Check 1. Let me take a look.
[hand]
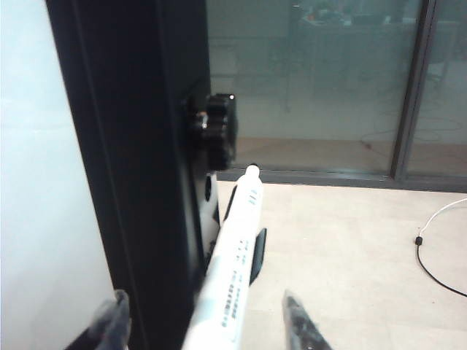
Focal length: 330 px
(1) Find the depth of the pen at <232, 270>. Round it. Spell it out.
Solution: Eleven centimetres
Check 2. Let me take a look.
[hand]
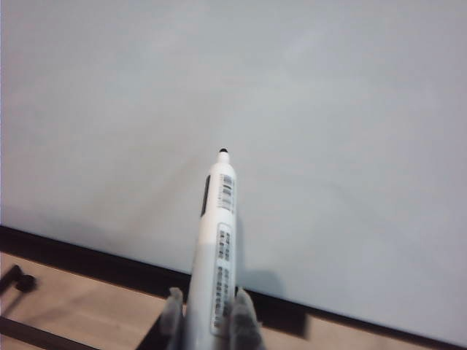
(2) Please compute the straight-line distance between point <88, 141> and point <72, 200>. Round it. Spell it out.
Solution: Nine centimetres
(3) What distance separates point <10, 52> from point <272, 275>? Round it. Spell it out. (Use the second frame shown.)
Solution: Fifty centimetres
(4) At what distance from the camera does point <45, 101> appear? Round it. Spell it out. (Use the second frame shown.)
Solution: Fifty-one centimetres
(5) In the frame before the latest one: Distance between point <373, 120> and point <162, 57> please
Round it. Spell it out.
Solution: One hundred eighty-one centimetres
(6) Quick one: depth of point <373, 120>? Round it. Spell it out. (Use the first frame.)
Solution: One hundred seventy-two centimetres
